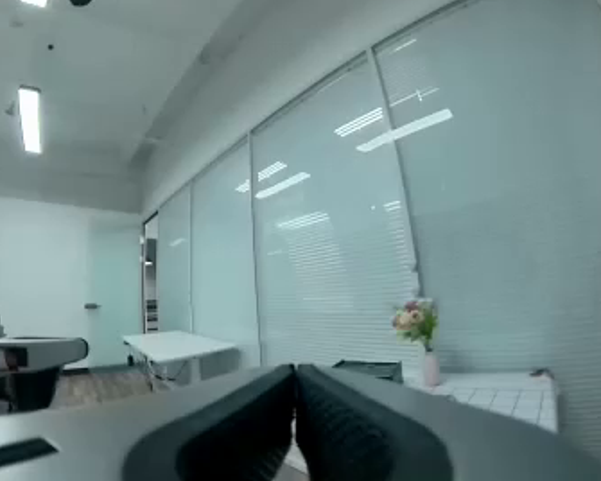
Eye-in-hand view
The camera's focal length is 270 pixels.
Prompt: Camera distance of point (311, 343)?
Response: 1.47 metres

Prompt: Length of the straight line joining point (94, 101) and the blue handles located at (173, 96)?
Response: This photo doesn't show any blue handles.

